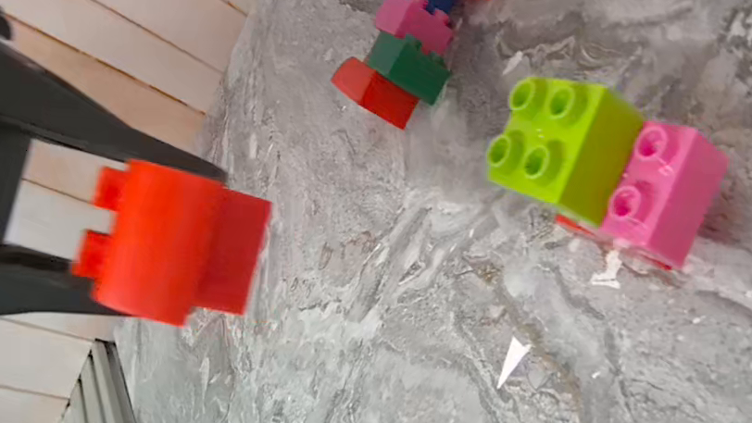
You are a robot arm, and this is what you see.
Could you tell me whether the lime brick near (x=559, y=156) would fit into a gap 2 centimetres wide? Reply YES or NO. NO.
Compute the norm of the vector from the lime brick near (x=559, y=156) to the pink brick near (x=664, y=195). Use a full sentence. From the lime brick near (x=559, y=156) to the pink brick near (x=664, y=195) it is 2.9 centimetres.
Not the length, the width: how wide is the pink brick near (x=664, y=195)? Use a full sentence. The real width of the pink brick near (x=664, y=195) is roughly 2.5 centimetres.
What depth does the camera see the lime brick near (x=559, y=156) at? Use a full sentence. From the lens, the lime brick near (x=559, y=156) is about 16.4 centimetres away.
